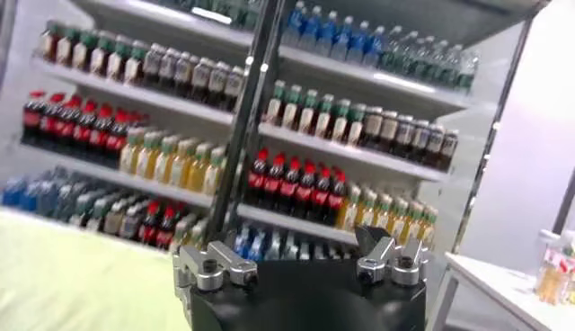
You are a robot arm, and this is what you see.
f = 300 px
- From the camera's point of view, which is nearer: the spot at pixel column 113, row 276 or the spot at pixel column 446, row 213?
- the spot at pixel column 113, row 276
- Looking at this photo, what's the depth of the spot at pixel column 103, row 53?
- 987mm
- Please give distance of the spot at pixel column 374, row 102 from the spot at pixel column 519, row 231.
- 1461mm
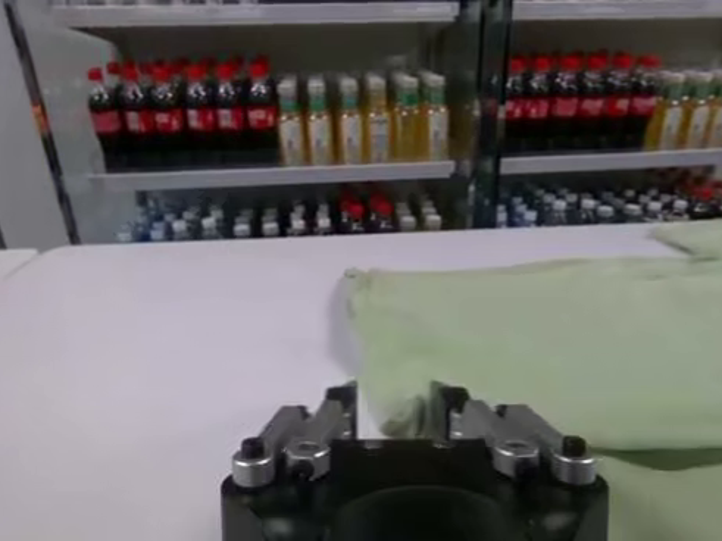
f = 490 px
- From the camera's point of view, which is nearer: the spot at pixel column 303, row 250 or the spot at pixel column 262, row 407?
- the spot at pixel column 262, row 407
- Looking at this photo, what's the depth of the spot at pixel column 297, row 71?
- 1402mm
- Please give distance of the spot at pixel column 297, row 71 from the spot at pixel column 262, row 407.
- 1300mm
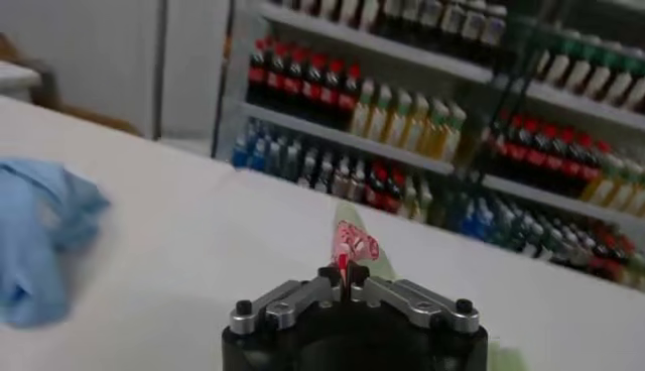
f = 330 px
- From the camera's point of view, which is nearer: the spot at pixel column 175, row 27 or the spot at pixel column 117, row 214?
- the spot at pixel column 117, row 214
- Looking at this photo, what's the depth of the spot at pixel column 256, row 240?
- 460mm
- Please give distance of the spot at pixel column 476, row 106 from the spot at pixel column 256, row 240.
- 1106mm
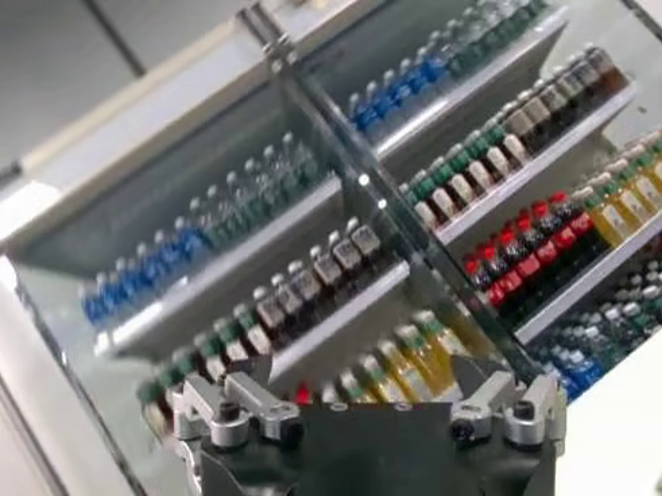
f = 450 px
- Looking at this photo, what's the depth of the spot at pixel column 349, row 306?
- 1272mm
- Please give distance of the spot at pixel column 611, row 165 from the spot at pixel column 549, row 313.
- 566mm
